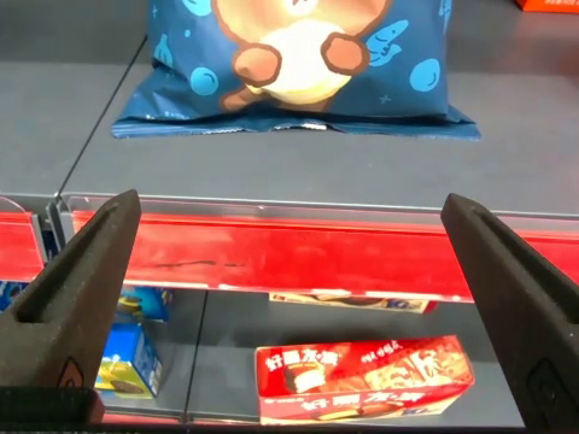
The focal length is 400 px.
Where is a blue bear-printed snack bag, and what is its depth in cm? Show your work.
Pixel: (269, 64)
Edge pixels: (153, 68), (444, 68)
Apparent size = 444 - 153 = 291 px
Actual size ~ 15.5 cm
Distance = focal length * actual size / apparent size = 400 * 15.5 / 291 = 21.3 cm
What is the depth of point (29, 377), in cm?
6.3
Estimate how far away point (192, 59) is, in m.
0.20
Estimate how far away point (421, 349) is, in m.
0.47
